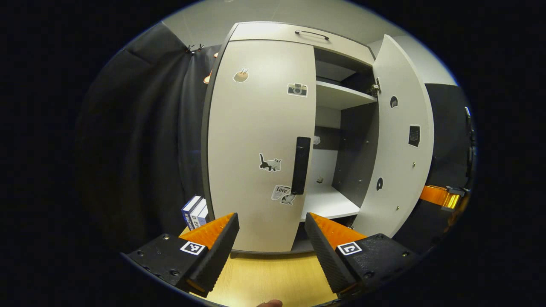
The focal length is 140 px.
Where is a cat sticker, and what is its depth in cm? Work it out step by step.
Pixel: (270, 165)
Edge pixels: (260, 161), (280, 167)
Apparent span = sqrt((280 - 260)^2 + (167 - 161)^2) = 21 px
Real span: about 4.8 cm
Depth = focal length * real span / apparent span = 140 * 4.8 / 21 = 32.0 cm
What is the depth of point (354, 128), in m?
0.48
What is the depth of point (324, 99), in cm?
45.3
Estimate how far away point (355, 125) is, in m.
0.48
